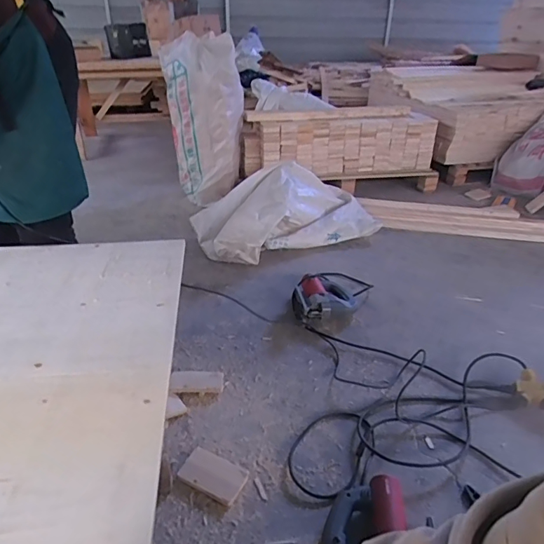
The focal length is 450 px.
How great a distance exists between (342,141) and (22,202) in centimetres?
150.0

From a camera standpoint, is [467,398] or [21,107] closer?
[21,107]

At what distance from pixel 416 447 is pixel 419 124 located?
1.731 metres

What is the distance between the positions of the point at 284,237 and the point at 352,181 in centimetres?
65.2

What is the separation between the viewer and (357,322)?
1445 mm

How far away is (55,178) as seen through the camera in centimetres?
105.7

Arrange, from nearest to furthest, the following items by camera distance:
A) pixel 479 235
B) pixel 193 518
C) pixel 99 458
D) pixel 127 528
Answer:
1. pixel 127 528
2. pixel 99 458
3. pixel 193 518
4. pixel 479 235

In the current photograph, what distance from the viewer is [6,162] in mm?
1024

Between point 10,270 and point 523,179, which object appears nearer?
point 10,270

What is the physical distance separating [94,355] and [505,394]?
102.0 centimetres

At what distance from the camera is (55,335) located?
827 millimetres

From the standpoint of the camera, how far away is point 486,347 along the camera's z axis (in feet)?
4.335

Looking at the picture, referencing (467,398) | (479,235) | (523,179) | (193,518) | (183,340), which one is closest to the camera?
(193,518)

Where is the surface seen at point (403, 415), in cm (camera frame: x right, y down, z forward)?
(33.7, 36.8, 115.3)

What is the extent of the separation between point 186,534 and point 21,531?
1.459ft

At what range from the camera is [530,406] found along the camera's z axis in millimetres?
1144

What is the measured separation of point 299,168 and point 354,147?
422 millimetres

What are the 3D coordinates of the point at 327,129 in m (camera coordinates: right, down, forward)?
(0.261, -0.676, 2.131)

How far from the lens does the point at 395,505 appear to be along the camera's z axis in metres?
0.897

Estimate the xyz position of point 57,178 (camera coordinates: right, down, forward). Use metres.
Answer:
(-0.506, -0.220, 1.059)

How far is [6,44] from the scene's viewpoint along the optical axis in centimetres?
91.6

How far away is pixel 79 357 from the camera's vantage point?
0.777 metres

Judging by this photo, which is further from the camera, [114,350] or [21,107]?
[21,107]
